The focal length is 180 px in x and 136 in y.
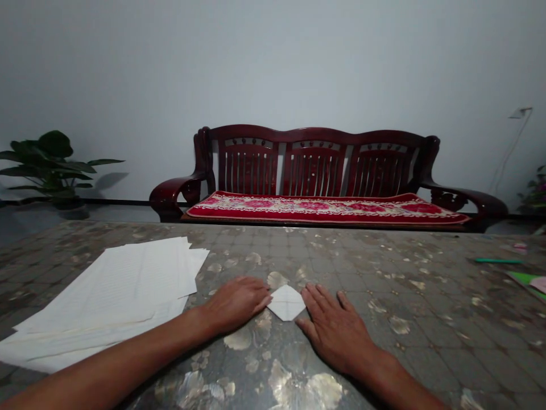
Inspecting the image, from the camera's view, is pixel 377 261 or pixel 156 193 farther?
pixel 156 193

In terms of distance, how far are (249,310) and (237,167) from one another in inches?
49.22

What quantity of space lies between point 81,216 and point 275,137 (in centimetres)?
197.8

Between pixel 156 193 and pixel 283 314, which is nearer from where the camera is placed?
pixel 283 314

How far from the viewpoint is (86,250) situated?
0.523m

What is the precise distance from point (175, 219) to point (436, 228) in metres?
1.368

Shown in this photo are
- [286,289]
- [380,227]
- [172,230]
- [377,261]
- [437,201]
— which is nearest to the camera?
[286,289]

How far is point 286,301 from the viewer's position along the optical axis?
0.369 metres

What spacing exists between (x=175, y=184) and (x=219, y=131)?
2.149 feet

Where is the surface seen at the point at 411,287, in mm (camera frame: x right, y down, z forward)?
(326, 257, 419)

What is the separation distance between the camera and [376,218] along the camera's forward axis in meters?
0.988

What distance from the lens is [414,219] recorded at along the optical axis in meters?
0.997

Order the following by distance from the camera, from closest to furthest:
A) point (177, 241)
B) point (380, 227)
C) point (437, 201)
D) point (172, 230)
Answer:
point (177, 241) → point (172, 230) → point (380, 227) → point (437, 201)

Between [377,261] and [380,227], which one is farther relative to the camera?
[380,227]

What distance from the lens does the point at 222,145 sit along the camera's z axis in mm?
1330

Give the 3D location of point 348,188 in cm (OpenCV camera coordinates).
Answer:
(60.5, -17.4, 141.5)

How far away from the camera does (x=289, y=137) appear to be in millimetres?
1249

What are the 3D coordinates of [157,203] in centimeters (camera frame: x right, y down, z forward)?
(-57.9, -0.9, 90.8)

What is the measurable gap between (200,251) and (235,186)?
39.52 inches

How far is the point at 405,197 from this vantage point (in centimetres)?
139.1

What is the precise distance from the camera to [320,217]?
970 millimetres

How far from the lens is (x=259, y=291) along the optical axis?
336 mm

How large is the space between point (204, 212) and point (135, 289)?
65.2cm
